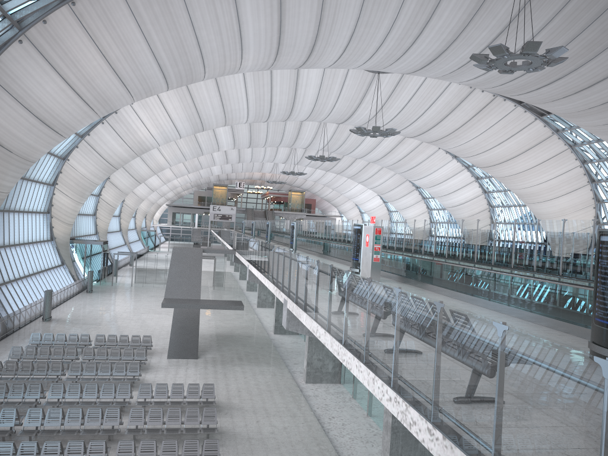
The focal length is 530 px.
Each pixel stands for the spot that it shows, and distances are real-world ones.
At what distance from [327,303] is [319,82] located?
36664mm

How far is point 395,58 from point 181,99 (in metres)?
18.1

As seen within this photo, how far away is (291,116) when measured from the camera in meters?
48.3

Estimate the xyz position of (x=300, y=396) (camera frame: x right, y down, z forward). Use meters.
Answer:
(-0.15, 6.58, 20.50)

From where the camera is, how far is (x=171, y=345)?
1020 inches

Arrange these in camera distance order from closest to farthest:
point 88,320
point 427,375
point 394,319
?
point 427,375 < point 394,319 < point 88,320

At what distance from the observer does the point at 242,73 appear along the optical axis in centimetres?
4063

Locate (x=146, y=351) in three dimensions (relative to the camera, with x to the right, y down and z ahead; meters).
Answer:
(-7.70, 6.04, 25.83)

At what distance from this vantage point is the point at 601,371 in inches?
107

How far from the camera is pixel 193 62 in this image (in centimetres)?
2729

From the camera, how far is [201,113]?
43.8 metres

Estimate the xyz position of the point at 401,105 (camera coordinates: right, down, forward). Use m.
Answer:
(8.46, -10.69, 45.89)

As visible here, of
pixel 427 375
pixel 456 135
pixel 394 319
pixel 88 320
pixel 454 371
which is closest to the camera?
pixel 454 371

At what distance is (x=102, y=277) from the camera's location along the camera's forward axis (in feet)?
161

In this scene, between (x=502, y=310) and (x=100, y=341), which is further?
(x=100, y=341)

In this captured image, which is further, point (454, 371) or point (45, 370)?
point (45, 370)

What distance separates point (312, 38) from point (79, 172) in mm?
24327

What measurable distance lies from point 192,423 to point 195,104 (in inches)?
1234

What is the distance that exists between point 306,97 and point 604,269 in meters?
39.1

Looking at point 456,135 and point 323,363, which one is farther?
point 456,135

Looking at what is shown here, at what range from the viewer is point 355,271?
18908 mm

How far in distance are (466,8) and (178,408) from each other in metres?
22.8

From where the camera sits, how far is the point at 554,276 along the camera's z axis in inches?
475
